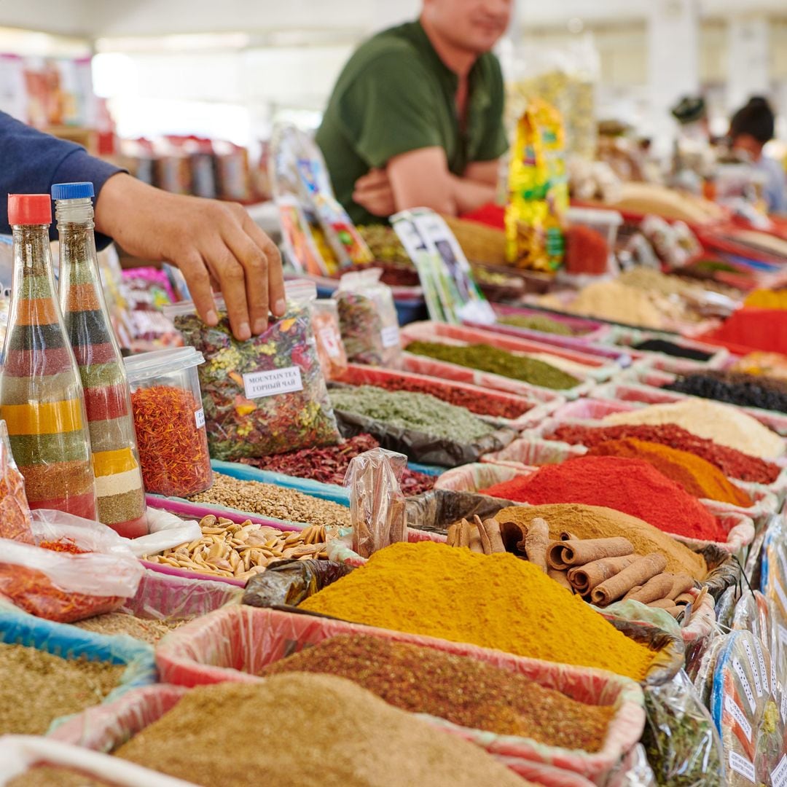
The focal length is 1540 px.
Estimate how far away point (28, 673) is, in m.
1.099
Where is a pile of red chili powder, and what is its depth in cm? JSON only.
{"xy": [616, 494], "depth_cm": 151.1}
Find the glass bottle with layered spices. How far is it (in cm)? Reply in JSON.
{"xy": [99, 365], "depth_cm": 131.1}
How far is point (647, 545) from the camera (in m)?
1.385
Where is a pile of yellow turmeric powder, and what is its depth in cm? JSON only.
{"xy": [480, 605], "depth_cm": 120.1}
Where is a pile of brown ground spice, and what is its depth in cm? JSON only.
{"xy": [455, 688], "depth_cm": 107.8}
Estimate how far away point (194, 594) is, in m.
1.251
